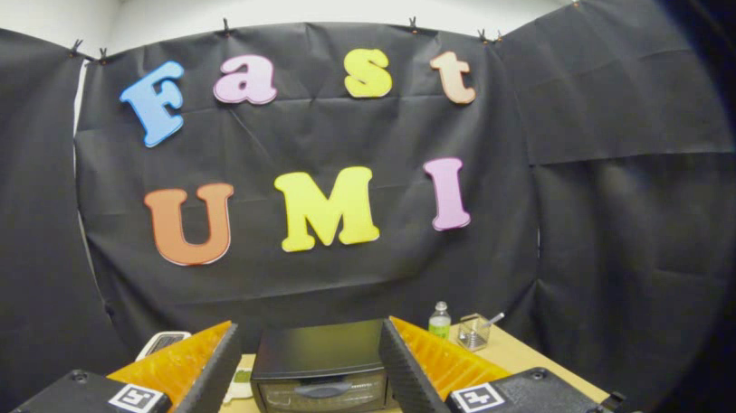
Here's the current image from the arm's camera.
### Pick the farther one: the black toaster oven at pixel (x=319, y=370) or the utensil at pixel (x=473, y=330).
The utensil.

### Estimate the distance from the camera to the green label at pixel (x=440, y=320).
741 mm.

### What depth would a depth sensor at the camera report for pixel (x=354, y=409)?
499 mm.

### camera to pixel (x=393, y=45) distance pls
1097 mm.

### what is distance of pixel (x=104, y=265) to the camera
678 mm.

### Is pixel (x=158, y=396) or is pixel (x=108, y=277) the farther one from the camera?
Pixel (x=108, y=277).

### what is distance of pixel (x=238, y=192) to the camera
891 mm.

